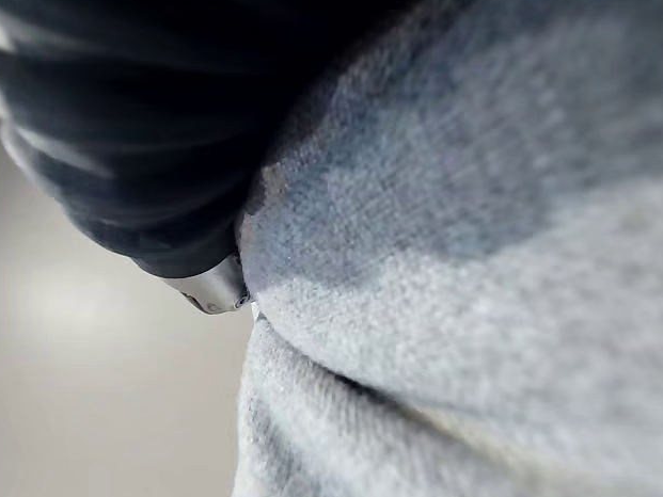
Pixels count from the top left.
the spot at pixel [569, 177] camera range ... 3.9 centimeters
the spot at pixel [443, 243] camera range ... 4.8 centimeters
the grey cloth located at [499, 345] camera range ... 4.4 centimeters
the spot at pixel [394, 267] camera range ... 5.4 centimeters
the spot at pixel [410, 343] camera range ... 5.3 centimeters
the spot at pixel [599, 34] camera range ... 3.5 centimeters
